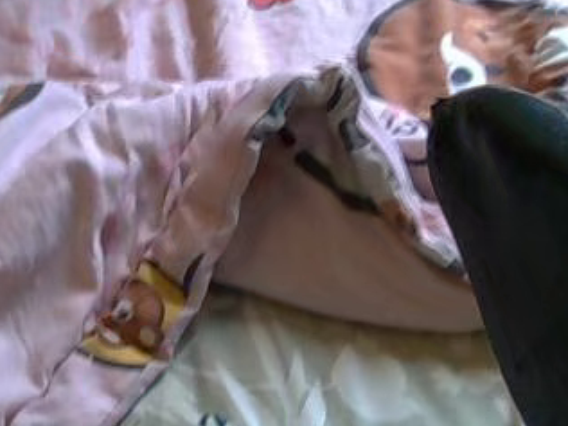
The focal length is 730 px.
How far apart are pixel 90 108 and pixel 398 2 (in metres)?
0.302

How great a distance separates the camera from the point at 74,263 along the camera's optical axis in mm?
406

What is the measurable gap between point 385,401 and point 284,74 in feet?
0.623

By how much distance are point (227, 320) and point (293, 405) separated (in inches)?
2.52

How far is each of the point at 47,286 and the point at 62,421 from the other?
7.9 cm

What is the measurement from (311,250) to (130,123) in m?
0.132

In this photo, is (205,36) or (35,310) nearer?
(35,310)

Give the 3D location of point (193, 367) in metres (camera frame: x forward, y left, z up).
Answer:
(0.410, 0.053, -0.089)

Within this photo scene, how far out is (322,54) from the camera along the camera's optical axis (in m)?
0.580

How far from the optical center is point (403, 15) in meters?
0.607

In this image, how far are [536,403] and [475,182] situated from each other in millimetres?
27

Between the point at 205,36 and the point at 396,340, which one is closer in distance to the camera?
the point at 396,340

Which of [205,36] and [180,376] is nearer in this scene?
[180,376]

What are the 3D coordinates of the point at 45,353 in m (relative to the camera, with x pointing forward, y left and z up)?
(0.388, 0.133, -0.078)

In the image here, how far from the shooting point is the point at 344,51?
58.4 cm

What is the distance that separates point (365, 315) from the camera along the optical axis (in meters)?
0.430

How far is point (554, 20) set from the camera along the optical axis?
584 mm

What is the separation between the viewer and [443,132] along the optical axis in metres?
0.102

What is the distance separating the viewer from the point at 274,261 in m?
0.431

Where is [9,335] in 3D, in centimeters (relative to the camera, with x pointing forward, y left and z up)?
(38.8, 15.4, -6.9)

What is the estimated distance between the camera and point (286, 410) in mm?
401
